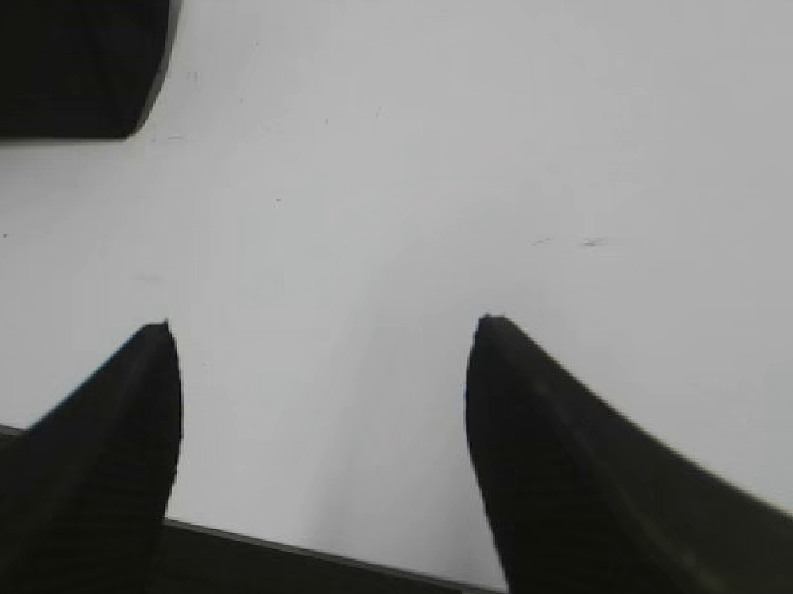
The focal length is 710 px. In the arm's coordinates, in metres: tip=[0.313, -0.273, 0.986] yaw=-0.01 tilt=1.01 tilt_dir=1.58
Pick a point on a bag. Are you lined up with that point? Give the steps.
Bag: pixel (41, 26)
Going straight down, the gripper lands at: (332, 579)
Gap right in the picture ≈ -0.147 m
Gap up in the picture ≈ 0.253 m
Picture right, in the arm's axes = (cos(yaw), sin(yaw)) = (cos(-0.01), sin(-0.01)) = (1.000, -0.010)
Picture up, in the arm's axes = (-sin(yaw), cos(yaw)) = (0.010, 1.000)
Move = gap right · picture right + gap up · picture up = -0.147 · (1.000, -0.010) + 0.253 · (0.010, 1.000) = (-0.144, 0.254) m
New position = tip + move = (0.313, -0.273) + (-0.144, 0.254) = (0.169, -0.019) m
Distance to move = √((-0.144)² + 0.254²) = 0.292 m
Lined up (within 0.02 m)? 0.292 ≥ 0.02, so no
